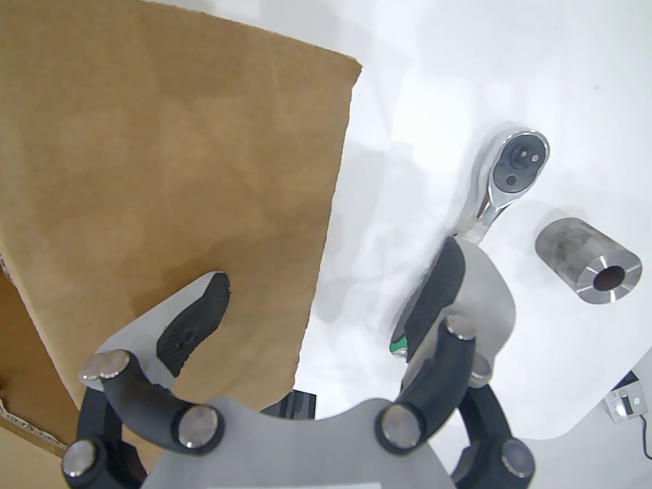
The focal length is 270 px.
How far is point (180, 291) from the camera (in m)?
0.099
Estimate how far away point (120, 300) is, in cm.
10.5
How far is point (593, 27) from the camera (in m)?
0.135
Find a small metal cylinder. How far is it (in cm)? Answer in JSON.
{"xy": [593, 265], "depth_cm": 14.9}
